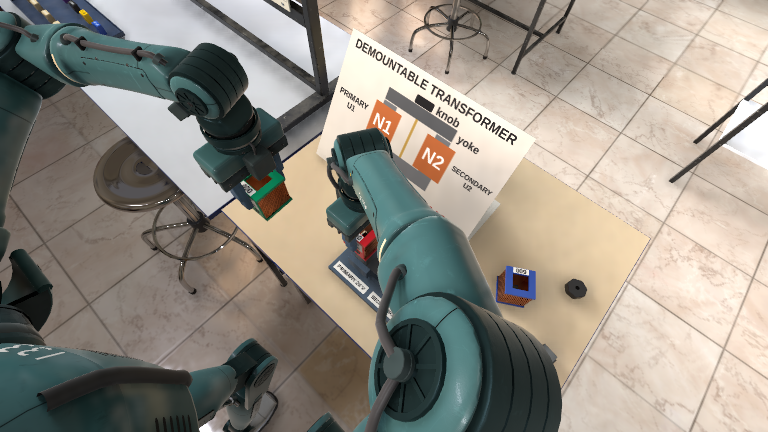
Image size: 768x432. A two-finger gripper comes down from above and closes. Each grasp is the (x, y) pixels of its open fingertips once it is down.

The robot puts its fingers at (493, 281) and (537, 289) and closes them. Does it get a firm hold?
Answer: Yes

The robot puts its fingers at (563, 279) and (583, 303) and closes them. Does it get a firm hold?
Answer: Yes

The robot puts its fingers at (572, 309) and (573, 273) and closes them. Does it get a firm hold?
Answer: Yes

